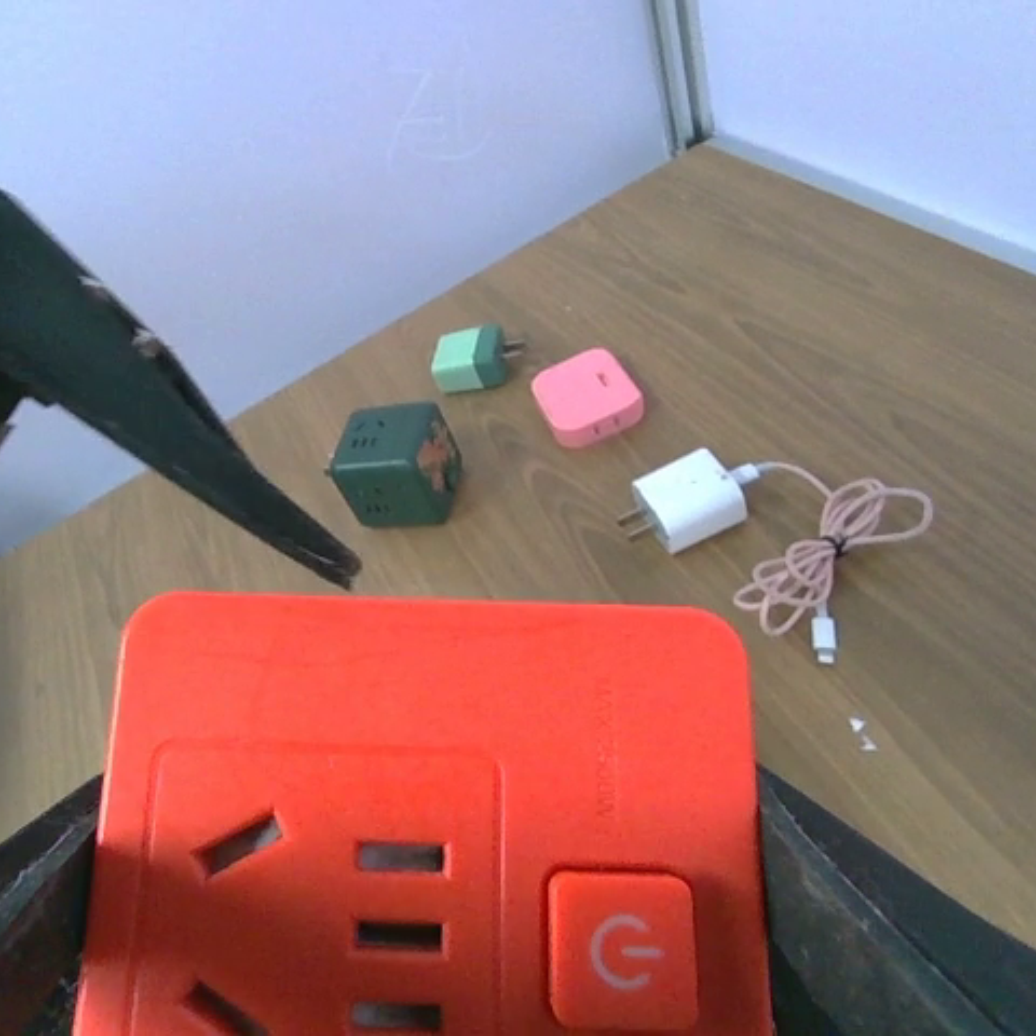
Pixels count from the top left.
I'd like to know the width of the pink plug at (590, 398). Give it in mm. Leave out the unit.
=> 56
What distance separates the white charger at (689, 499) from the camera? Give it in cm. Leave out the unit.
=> 41.9
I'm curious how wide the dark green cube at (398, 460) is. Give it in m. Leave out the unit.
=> 0.081
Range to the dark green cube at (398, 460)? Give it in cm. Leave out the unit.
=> 47.4
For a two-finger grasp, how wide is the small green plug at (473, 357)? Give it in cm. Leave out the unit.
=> 5.8
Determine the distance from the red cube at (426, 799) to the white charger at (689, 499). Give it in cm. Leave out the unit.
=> 37.0
